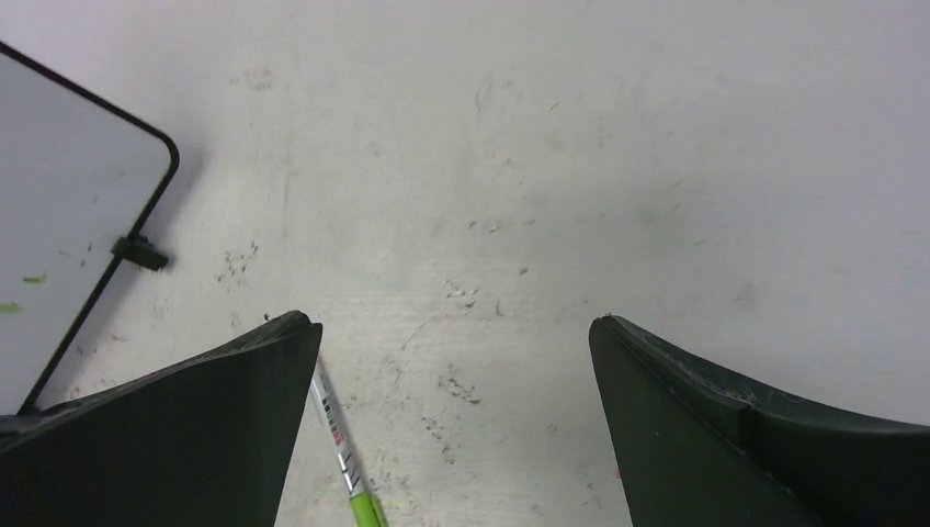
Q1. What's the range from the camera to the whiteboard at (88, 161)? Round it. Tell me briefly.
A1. Roughly 30 centimeters.

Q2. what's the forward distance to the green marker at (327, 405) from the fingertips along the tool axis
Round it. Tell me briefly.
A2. About 5 centimeters, forward only.

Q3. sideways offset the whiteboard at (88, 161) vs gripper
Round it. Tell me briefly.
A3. 23 centimeters to the left, approximately.

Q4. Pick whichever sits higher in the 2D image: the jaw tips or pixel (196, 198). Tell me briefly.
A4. In the 2D image, pixel (196, 198) appears higher than the jaw tips.

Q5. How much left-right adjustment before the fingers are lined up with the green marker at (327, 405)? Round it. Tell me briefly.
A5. From here, 8 centimeters to the left.

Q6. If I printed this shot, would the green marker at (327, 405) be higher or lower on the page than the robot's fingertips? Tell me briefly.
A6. The green marker at (327, 405) is lower in the shot.

